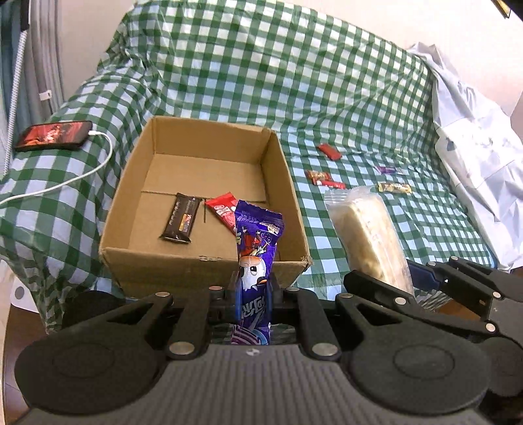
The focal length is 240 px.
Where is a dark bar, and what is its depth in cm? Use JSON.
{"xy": [180, 217], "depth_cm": 40.7}
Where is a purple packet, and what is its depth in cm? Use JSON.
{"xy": [258, 235], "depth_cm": 14.5}
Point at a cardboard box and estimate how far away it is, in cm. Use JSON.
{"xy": [209, 262], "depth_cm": 28.0}
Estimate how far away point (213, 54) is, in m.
0.609
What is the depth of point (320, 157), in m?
0.699
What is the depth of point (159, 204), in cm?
43.3
